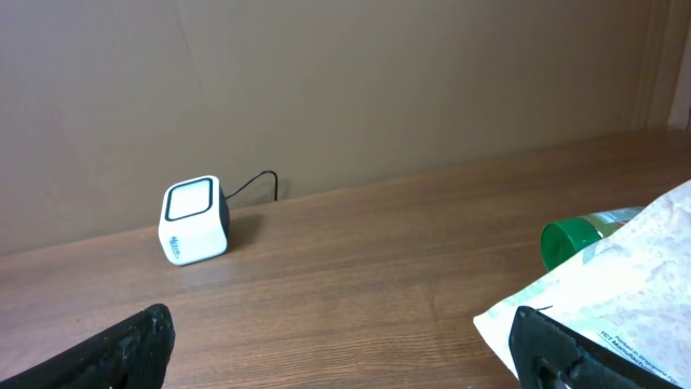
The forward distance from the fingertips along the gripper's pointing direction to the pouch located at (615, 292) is 4.5 inches.
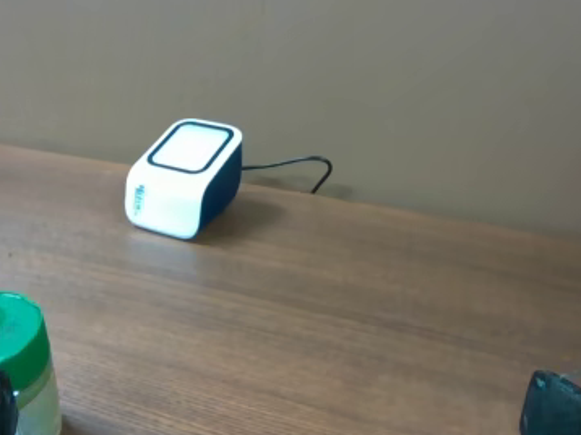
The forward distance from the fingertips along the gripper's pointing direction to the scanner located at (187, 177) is 16.2 inches.
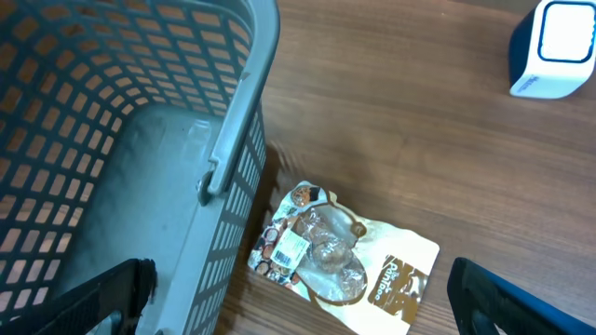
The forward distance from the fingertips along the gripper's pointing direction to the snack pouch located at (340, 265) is 9.4 inches.
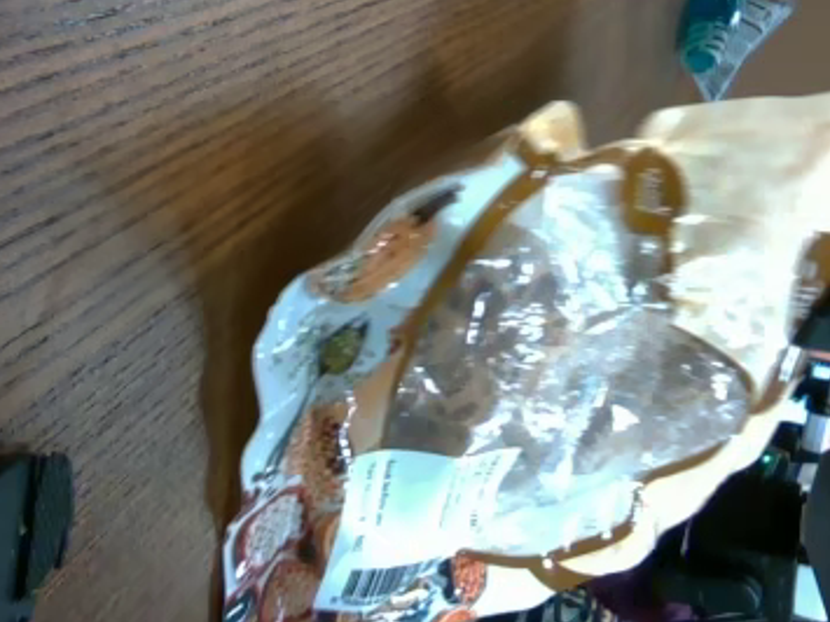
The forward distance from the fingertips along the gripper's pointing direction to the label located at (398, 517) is 1.6 inches.
